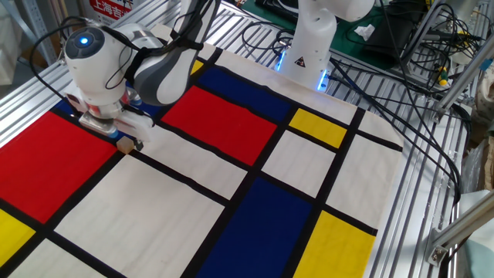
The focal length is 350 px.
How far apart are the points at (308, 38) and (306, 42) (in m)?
0.017
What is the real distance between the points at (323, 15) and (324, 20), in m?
0.016
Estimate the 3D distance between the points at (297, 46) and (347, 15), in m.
0.203
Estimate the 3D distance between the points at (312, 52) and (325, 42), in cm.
4.4
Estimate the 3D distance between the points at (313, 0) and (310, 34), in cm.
8.8
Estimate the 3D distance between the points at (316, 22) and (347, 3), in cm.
13.9
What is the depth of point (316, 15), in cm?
95.1
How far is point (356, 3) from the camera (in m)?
0.816
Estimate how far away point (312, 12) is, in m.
0.948
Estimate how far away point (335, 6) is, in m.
0.845
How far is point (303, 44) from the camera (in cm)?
99.7
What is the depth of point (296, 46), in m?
1.023
